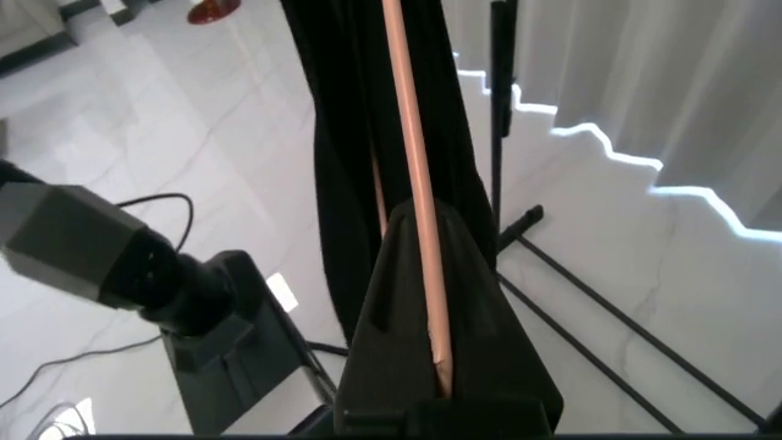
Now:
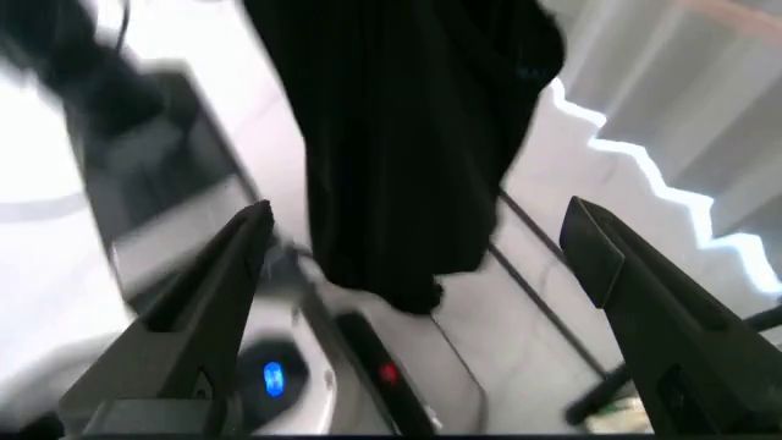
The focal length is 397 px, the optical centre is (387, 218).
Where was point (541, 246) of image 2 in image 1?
[613, 320]
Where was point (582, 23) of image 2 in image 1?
[604, 85]
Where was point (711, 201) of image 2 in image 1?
out of view
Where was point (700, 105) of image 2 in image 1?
[755, 145]
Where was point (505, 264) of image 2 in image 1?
[577, 346]
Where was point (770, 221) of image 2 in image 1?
out of view
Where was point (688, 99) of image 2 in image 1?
[739, 141]
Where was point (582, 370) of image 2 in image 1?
out of view
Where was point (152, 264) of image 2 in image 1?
out of view
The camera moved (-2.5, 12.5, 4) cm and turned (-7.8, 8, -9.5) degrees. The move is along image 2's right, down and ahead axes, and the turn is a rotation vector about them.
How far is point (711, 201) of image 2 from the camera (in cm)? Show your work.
Match in image 1: out of view, so can't triangulate
Depth ≈ 115.7 cm
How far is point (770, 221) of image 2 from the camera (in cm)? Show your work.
Match in image 1: out of view, so can't triangulate
Depth ≈ 105.1 cm
